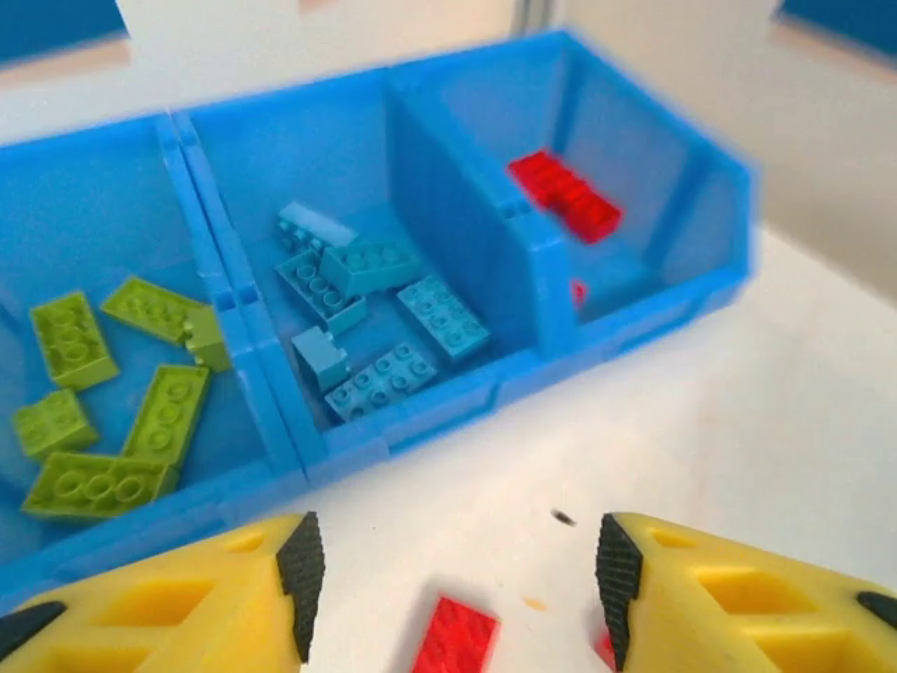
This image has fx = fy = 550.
Which way, left or right, should a helper shove the green brick at <147, 307>, as seen by the camera, so the gap between it and the gripper grows?
Options: left | right
=> left
Is the left half of the image free of the green brick at <147, 307>?
Options: yes | no
=> no
